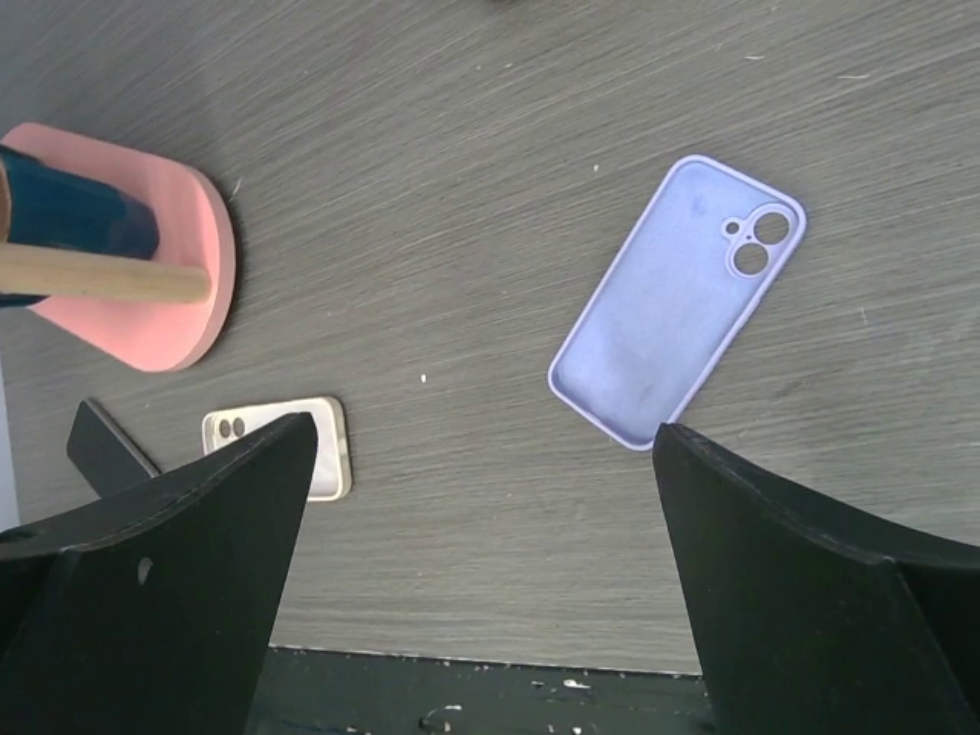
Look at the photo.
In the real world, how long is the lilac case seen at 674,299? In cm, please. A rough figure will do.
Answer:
15 cm
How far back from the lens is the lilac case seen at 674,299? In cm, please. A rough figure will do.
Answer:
32 cm
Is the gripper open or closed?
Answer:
The gripper is open.
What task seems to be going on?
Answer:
The gripper seems to be handling phone cases, perhaps about to pick one up.
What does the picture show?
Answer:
Two dark gripper fingers are above a grey wood-grain surface with a lilac phone case, a whitish phone case, a dark flat object, and a pink stand with a wooden rod and a dark blue object on it.
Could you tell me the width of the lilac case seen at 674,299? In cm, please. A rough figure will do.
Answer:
8 cm
